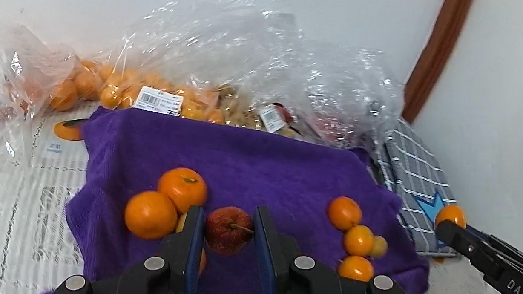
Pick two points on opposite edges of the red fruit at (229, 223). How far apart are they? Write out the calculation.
Actual size ≈ 2.2 cm
Endpoints: (229, 206), (229, 255)
Size in pixels = 255 - 206 = 49 px
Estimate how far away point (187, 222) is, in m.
0.103
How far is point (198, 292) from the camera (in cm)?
17.2
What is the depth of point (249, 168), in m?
0.311
